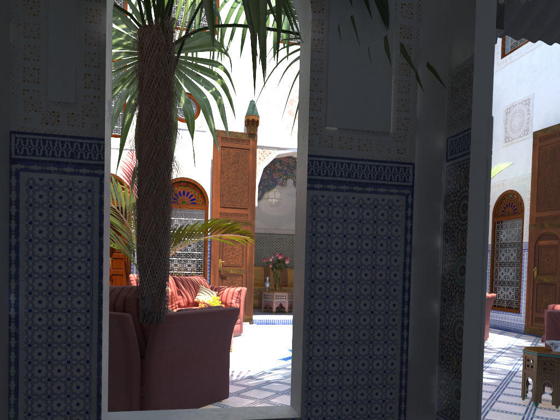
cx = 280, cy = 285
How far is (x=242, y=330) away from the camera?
546 cm

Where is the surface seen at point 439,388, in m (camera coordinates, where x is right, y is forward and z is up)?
(0.63, 1.91, -0.41)

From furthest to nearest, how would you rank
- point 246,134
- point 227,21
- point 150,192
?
point 246,134, point 227,21, point 150,192

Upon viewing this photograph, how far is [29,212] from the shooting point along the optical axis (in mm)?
1571

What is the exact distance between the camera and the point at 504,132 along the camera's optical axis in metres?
6.59

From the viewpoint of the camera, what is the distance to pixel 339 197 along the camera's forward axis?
5.90ft

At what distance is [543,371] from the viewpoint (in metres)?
2.77

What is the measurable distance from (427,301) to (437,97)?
0.80m

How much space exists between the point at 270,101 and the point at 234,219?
165 cm

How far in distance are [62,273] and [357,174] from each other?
3.64 feet

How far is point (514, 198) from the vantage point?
21.0 feet

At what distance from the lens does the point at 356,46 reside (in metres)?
1.78

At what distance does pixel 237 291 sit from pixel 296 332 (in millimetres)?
3661

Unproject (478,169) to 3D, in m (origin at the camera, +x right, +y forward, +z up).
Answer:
(0.67, 1.60, 0.39)

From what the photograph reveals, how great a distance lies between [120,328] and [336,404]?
1054 millimetres

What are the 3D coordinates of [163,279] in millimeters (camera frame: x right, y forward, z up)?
(-498, 2051, 26)

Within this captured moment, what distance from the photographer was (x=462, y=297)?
176 cm

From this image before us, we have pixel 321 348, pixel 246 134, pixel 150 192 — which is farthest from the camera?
pixel 246 134

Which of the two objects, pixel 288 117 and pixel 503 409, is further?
pixel 288 117

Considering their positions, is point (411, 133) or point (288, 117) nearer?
point (411, 133)

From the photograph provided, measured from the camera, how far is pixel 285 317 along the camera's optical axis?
664 cm

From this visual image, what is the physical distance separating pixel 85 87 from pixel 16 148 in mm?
301

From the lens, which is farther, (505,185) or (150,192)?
(505,185)
